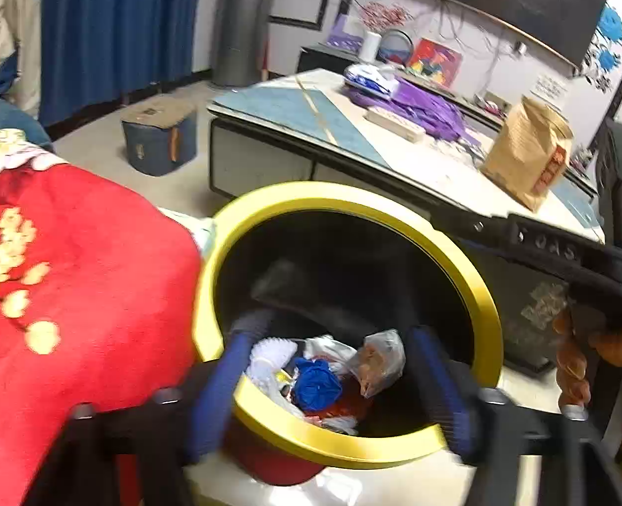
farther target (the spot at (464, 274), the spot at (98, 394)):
the spot at (464, 274)
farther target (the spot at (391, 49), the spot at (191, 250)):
the spot at (391, 49)
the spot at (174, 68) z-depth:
168.3 centimeters
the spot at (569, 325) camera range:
13.2 centimeters
